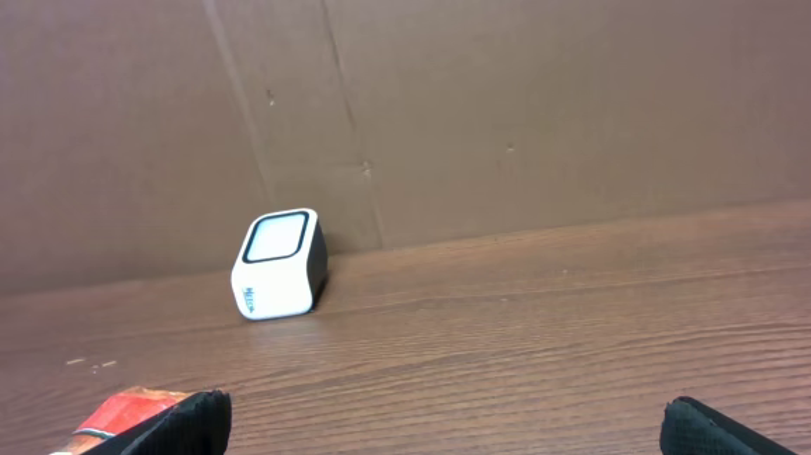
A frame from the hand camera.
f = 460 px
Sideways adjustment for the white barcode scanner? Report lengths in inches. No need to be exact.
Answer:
left 7 inches
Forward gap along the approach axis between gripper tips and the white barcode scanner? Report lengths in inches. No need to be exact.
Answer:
~15 inches
